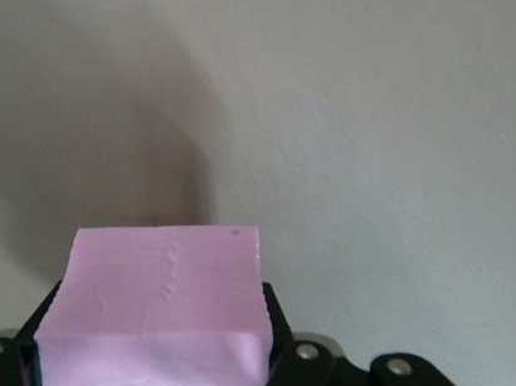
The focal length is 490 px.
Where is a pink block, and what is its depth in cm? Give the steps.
Position in the image: (155, 333)
Opposite edges: (39, 330), (269, 330)
Span in pixels = 269 - 39 = 230 px
Real span ≈ 5.8 cm
Distance from the camera = focal length × real span / span in pixels = 490 × 5.8 / 230 = 12.4 cm
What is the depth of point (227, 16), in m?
0.18
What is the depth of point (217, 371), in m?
0.12
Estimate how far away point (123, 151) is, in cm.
19.4
